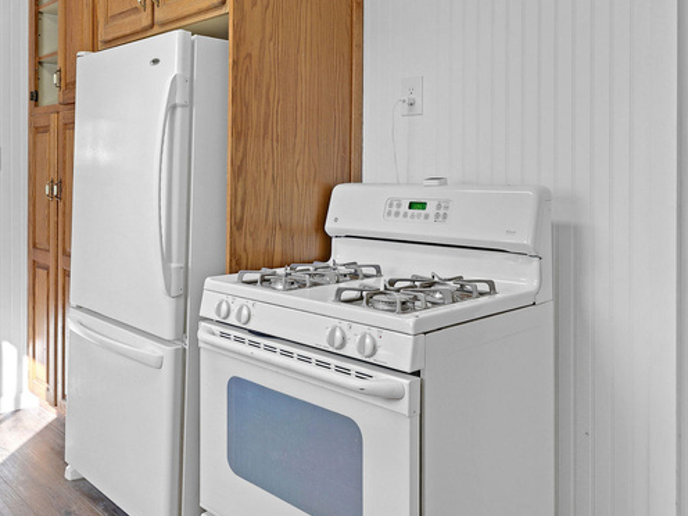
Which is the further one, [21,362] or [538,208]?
[21,362]

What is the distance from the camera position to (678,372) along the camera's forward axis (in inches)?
76.7

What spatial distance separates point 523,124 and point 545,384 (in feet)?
2.41

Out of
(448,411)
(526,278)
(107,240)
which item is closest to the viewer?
(448,411)

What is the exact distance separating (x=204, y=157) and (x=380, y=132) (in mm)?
671

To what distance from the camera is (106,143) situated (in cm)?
235

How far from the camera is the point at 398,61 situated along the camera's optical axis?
242 centimetres

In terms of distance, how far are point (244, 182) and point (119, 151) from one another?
0.44 metres

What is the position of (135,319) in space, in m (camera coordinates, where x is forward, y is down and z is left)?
(2.28, 0.20, 0.67)

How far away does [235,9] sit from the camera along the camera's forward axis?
6.92 feet

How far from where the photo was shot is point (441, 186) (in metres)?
2.16

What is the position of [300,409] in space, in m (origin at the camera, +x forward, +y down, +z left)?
(1.79, 0.36, 0.11)

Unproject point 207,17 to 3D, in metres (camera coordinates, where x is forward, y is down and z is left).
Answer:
(2.22, -0.78, 0.44)

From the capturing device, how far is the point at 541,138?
83.4 inches

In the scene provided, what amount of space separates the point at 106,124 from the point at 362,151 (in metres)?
0.91

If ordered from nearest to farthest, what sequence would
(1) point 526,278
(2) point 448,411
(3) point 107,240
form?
(2) point 448,411 → (1) point 526,278 → (3) point 107,240

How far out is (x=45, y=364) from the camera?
3.26 metres

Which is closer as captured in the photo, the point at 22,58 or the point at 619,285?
the point at 619,285

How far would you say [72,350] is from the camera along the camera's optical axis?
2.59 meters

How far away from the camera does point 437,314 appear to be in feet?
5.33

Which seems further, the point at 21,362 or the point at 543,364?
the point at 21,362

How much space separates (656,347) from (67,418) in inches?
77.9

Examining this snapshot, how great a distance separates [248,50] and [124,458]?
4.53ft
